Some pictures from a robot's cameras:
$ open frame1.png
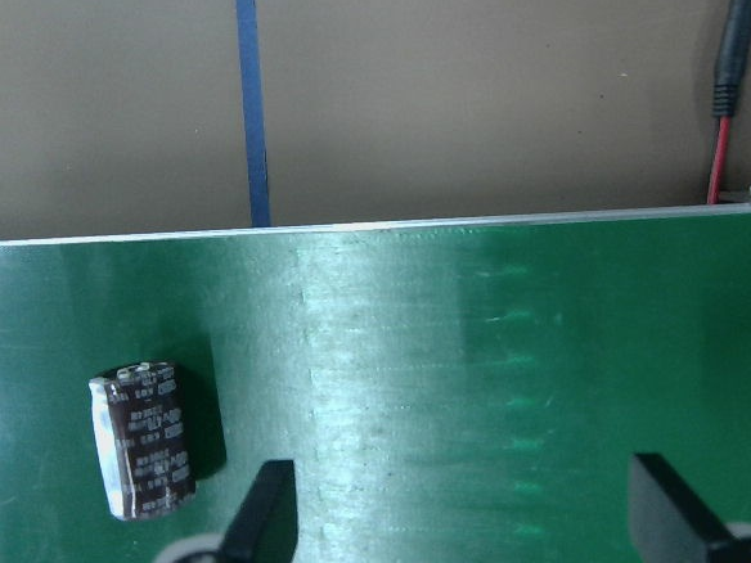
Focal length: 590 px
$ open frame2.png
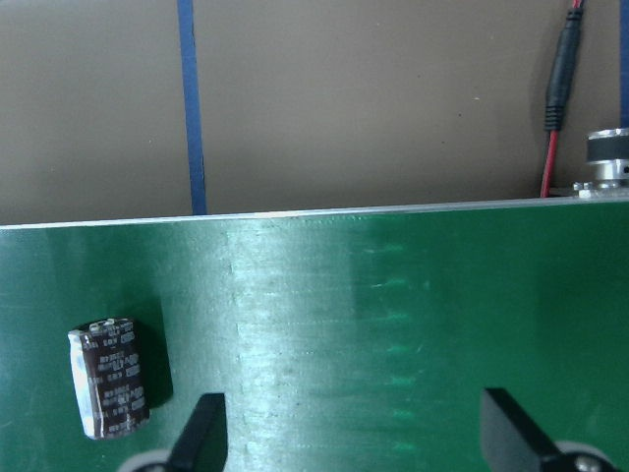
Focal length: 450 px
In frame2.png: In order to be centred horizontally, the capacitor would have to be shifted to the right.
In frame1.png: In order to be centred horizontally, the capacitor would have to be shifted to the right.
